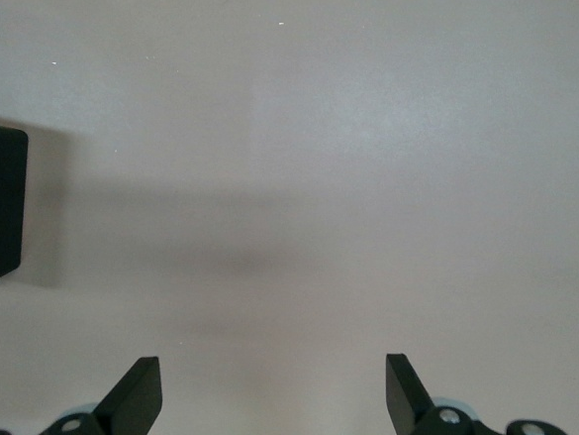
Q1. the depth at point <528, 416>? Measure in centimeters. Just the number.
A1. 61.2

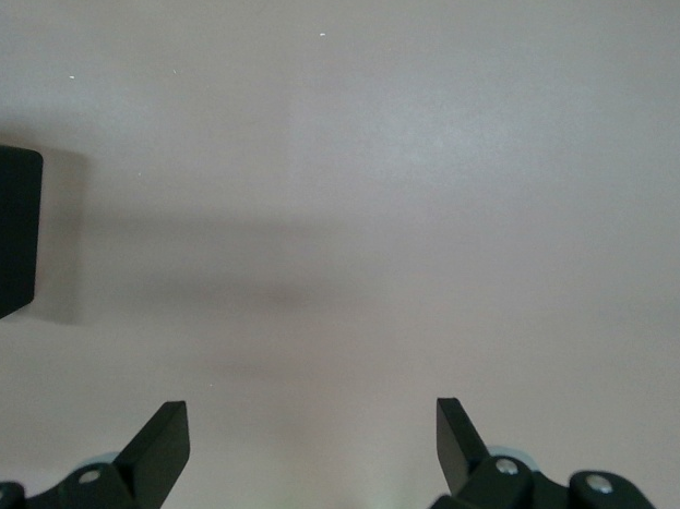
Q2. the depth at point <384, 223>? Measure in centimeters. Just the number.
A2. 57.3

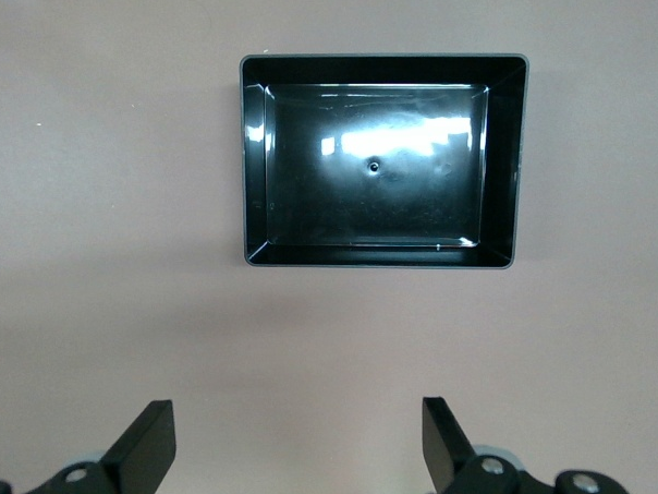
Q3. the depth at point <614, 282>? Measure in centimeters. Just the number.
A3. 59.3

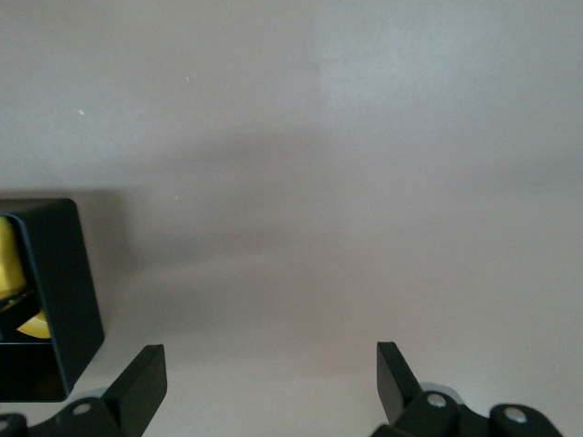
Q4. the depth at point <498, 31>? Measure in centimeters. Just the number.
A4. 38.5

